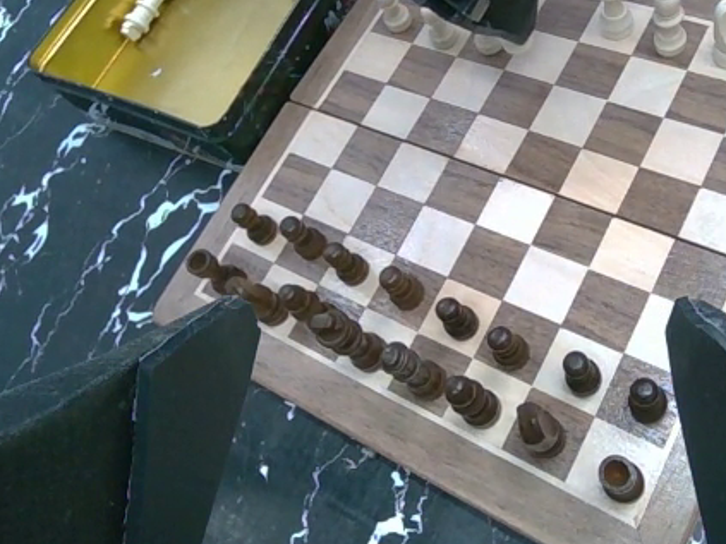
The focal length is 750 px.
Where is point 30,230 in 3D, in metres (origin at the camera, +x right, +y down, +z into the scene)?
(-0.209, -0.028, 0.519)

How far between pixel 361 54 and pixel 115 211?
0.610 ft

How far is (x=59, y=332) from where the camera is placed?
18.73 inches

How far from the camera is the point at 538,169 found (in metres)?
0.36

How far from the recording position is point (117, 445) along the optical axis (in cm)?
10.4

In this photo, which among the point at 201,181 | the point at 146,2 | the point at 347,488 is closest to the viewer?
the point at 347,488

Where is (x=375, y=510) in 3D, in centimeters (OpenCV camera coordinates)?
(0.7, 11.0, 35.7)

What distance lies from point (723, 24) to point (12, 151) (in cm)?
47.2

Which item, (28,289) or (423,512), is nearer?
(423,512)

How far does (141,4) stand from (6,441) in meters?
0.51

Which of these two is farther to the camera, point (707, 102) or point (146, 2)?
point (146, 2)

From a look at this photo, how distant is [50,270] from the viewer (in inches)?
19.62

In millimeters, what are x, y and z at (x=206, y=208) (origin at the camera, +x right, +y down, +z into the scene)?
(-91, -39, 469)

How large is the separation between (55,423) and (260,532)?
30.5cm

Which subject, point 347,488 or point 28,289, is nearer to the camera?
point 347,488

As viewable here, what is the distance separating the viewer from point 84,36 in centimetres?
52.6

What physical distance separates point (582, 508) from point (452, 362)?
0.281 feet

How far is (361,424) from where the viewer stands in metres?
0.35

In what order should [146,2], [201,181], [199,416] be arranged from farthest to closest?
[146,2]
[201,181]
[199,416]

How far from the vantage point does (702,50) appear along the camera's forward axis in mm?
347

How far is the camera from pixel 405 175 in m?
0.39

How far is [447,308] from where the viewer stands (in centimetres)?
32.3

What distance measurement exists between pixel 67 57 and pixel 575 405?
404mm
